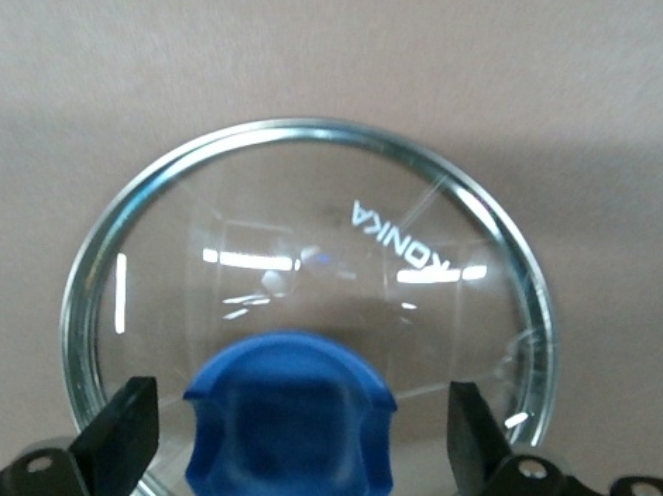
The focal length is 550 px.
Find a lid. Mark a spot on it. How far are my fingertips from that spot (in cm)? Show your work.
Where the fingertips would meet: pixel (303, 418), depth ≈ 16.4 cm
Lid: pixel (335, 230), depth ≈ 19.0 cm
Ahead = object depth − fingertip depth = 19.0 − 16.4 = 2.6 cm
Right of the fingertips ≈ 1.0 cm
Down from the fingertips ≈ -5.6 cm
Total distance = √(ahead² + right² + down²) = √(2.6² + 1.0² + (-5.6)²) = 6.3 cm
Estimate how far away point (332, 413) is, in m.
0.151
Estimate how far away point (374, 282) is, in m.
0.193
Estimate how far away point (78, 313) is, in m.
0.196
